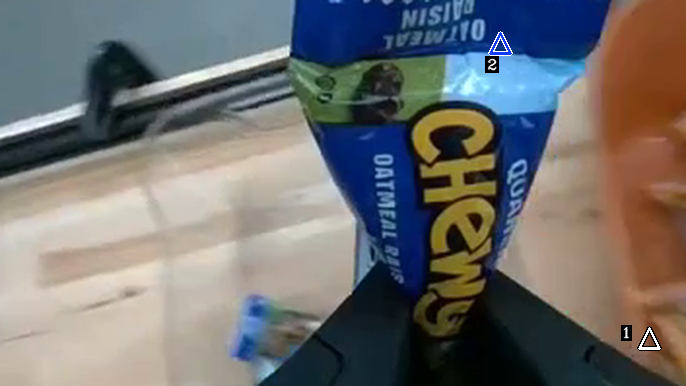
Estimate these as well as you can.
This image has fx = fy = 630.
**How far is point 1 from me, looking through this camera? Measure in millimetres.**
327mm

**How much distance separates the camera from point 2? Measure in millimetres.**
79mm

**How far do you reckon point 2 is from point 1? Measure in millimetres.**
303mm

